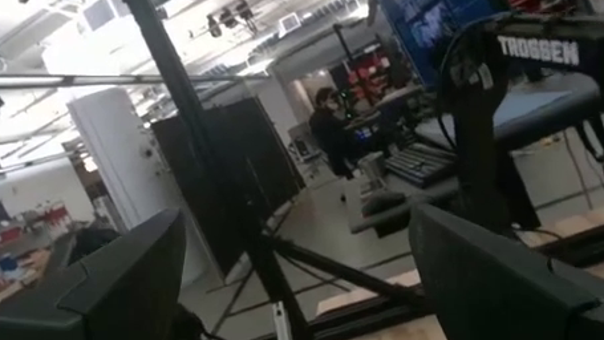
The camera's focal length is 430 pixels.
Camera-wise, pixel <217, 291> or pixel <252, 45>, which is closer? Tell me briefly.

Of pixel <217, 291> and pixel <252, 45>, the one in front from the camera's view is pixel <217, 291>.

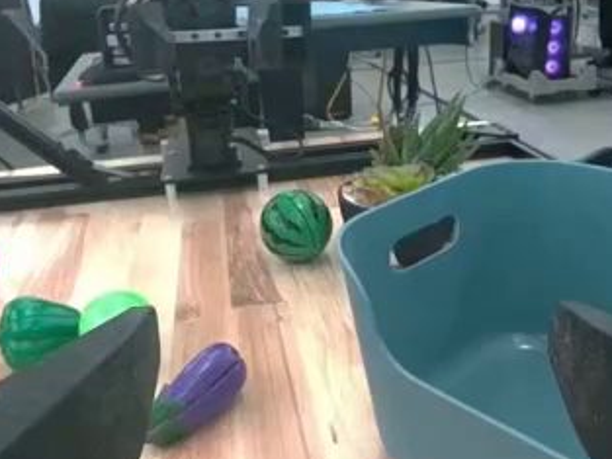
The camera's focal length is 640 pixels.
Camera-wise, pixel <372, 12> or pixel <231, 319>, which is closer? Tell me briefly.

Of pixel <372, 12> and pixel <231, 319>, the one in front from the camera's view is pixel <231, 319>.

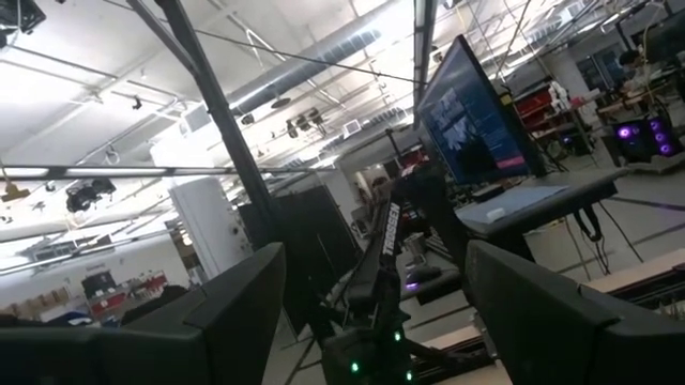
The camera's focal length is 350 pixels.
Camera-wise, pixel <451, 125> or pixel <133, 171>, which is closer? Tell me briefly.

Of pixel <451, 125> and pixel <133, 171>, the one in front from the camera's view is pixel <451, 125>.

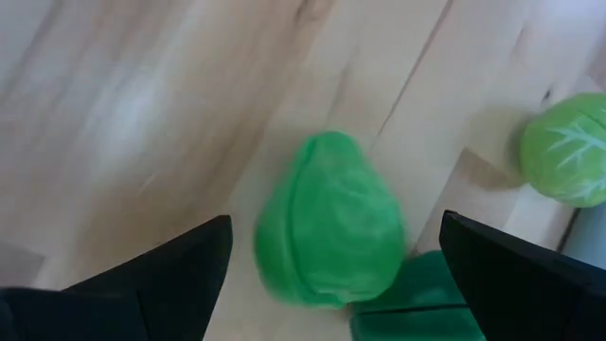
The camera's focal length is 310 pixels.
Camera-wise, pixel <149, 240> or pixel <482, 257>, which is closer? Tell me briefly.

Of pixel <149, 240> and pixel <482, 257>, the one in front from the camera's view is pixel <482, 257>.

